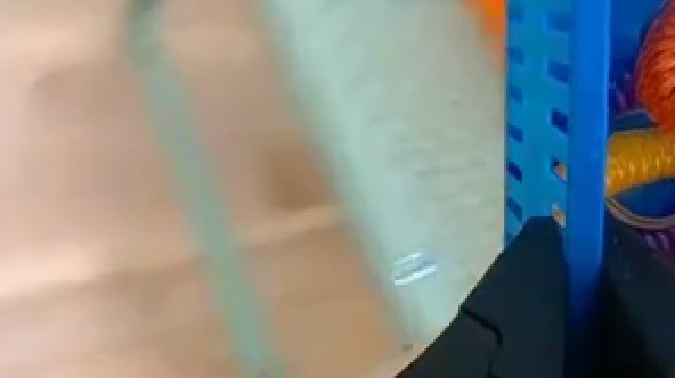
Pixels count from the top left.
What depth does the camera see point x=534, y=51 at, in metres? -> 0.114 m
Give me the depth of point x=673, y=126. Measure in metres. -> 0.138 m
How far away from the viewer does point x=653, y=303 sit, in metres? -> 0.074 m
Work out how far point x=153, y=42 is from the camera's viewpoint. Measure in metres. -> 0.401 m
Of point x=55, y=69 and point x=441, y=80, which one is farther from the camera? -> point x=55, y=69
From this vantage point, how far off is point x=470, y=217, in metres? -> 0.254 m
